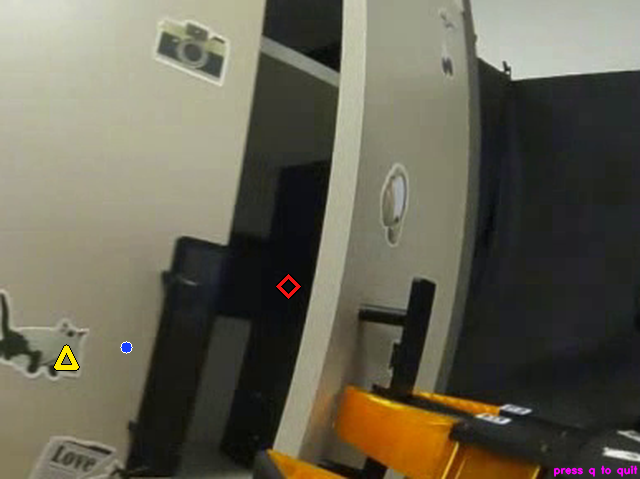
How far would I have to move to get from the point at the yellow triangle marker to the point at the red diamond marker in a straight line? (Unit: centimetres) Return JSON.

{"answer_cm": 42.9}

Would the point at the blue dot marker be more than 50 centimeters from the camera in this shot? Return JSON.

{"answer": false}

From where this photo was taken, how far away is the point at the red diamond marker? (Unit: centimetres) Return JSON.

{"answer_cm": 66.0}

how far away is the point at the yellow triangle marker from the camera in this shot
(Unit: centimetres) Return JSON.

{"answer_cm": 24.0}

